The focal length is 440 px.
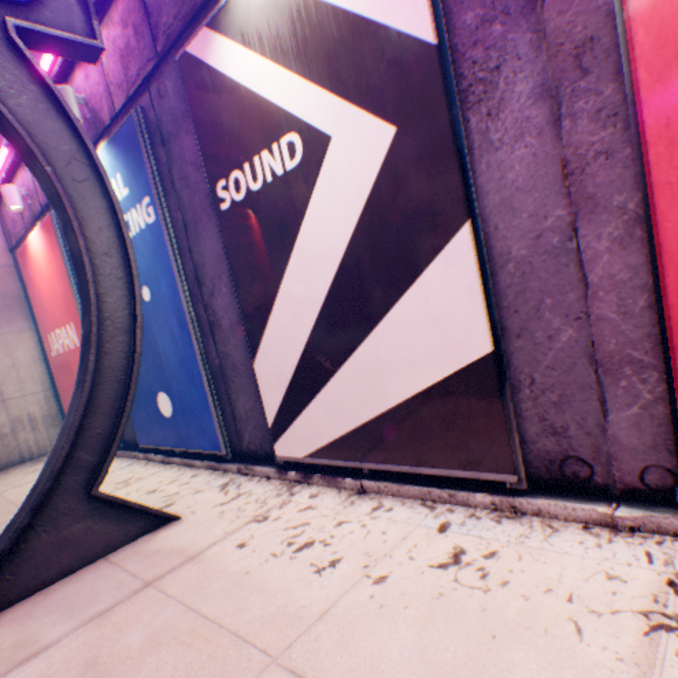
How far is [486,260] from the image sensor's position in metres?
3.16

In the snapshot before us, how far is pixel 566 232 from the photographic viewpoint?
9.33ft

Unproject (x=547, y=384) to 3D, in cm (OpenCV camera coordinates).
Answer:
(138, 32, 305)

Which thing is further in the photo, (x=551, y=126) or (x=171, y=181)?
(x=171, y=181)

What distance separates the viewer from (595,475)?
296 cm

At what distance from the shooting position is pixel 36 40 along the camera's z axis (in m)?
4.10

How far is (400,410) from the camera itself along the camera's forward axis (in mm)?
3654

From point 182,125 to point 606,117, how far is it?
4.12 m

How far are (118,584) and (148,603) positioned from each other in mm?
536

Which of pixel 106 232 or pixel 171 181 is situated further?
pixel 171 181

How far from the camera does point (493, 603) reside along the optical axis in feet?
7.60

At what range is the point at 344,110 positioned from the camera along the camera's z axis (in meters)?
3.48

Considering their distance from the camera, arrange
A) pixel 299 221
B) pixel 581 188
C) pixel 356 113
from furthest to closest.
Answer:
pixel 299 221, pixel 356 113, pixel 581 188

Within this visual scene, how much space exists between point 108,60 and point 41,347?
23.6 feet

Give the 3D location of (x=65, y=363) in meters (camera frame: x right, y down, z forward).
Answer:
(-5.80, 0.53, 8.79)

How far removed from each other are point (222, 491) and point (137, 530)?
3.50 ft

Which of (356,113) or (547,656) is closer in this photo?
(547,656)

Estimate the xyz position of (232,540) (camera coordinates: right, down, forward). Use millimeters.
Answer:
(-935, 1758, 3613)

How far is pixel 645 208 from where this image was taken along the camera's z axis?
2.50 metres

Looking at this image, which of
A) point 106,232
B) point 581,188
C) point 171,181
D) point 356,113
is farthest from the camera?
point 171,181

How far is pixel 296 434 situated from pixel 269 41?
11.6 feet

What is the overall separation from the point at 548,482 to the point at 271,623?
2100 millimetres

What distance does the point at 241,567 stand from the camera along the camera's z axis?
3.14 meters
